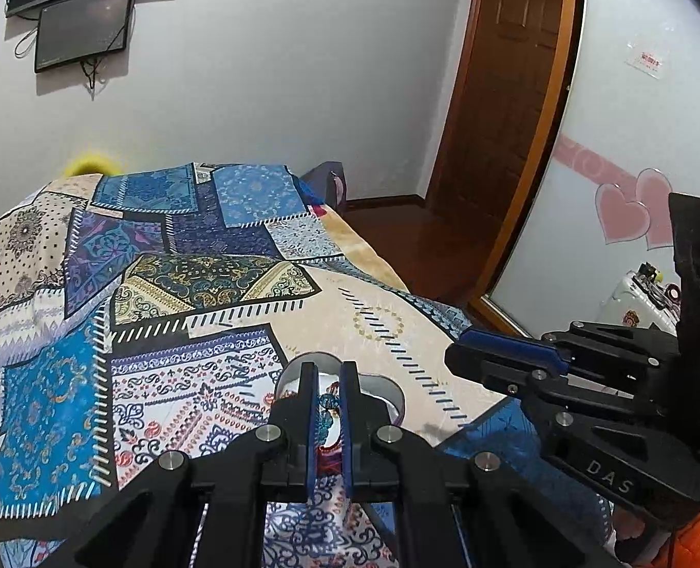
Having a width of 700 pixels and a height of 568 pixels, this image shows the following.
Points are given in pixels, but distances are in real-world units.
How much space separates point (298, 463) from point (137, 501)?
0.042 m

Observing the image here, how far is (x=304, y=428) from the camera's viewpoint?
0.265ft

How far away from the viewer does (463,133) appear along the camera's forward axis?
71.14 inches

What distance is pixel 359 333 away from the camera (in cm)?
32.0

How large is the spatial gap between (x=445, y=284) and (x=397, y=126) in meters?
1.033

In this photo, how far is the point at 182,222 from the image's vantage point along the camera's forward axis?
23.24 inches

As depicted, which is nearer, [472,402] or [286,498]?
[286,498]

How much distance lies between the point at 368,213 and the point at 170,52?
5.021 ft

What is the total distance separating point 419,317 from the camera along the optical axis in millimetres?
350

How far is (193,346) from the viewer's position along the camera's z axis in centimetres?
27.4

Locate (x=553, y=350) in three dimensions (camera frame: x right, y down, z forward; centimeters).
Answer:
(9.7, 3.1, 12.5)

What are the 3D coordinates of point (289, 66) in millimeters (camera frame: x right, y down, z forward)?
(-263, -1024, 1206)

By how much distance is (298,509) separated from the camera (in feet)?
0.573

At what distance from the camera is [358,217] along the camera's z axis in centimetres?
198.2

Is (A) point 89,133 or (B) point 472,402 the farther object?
(A) point 89,133

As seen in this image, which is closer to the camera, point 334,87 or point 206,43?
point 206,43

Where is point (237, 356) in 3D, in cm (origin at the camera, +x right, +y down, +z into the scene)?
(-10.6, 6.9, 28.1)

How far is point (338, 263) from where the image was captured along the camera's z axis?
60.8 centimetres

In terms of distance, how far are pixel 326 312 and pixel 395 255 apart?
4.660 ft

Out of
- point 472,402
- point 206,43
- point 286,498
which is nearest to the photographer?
point 286,498

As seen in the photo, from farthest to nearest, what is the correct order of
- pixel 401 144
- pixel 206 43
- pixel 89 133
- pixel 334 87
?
pixel 401 144 > pixel 334 87 > pixel 206 43 > pixel 89 133

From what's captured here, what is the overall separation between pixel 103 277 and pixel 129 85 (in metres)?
1.076

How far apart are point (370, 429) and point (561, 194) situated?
3.937 feet
